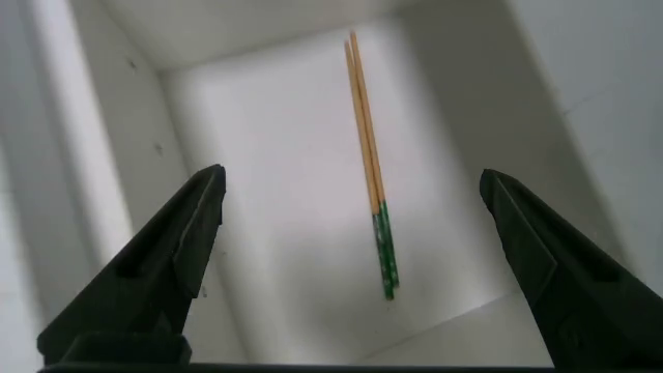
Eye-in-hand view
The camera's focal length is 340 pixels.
1. Can you tell how far pixel <213, 91> is from the camera?
[a] 21.8 inches
[b] 39.4 inches
[c] 12.1 inches
[d] 6.7 inches
c
2. camera to pixel <462, 59> longer than camera to pixel <298, 286>?
[a] Yes
[b] No
a
3. The green-tipped chopsticks located at <369, 176> — depth?
[a] 12.1 inches
[b] 20.5 inches
a
4. Seen from the camera, which is farther off, pixel <143, 70> or pixel <465, 87>?
[a] pixel <143, 70>
[b] pixel <465, 87>
b
5. Find the distance between the green-tipped chopsticks located at <369, 176> and pixel <462, 59>.
[a] 10.8 inches
[b] 6.1 inches
b
6. How far does pixel <238, 67> lie from the point of view of this shot?
[a] 12.3 inches
[b] 18.2 inches
a
7. What depth would a depth sensor at the camera report for pixel <252, 333>?
[a] 18.2 inches
[b] 10.8 inches
b
8. Pixel <298, 286> and pixel <213, 91>: distance?
[a] 7.4 inches
[b] 4.9 inches
[c] 3.3 inches
a
